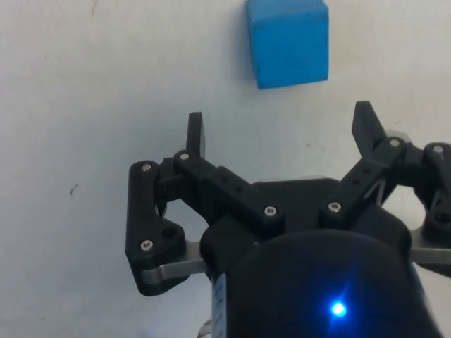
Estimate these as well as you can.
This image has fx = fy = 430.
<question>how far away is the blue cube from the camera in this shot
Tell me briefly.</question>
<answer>Looking through the camera, the blue cube is about 0.281 metres away.</answer>
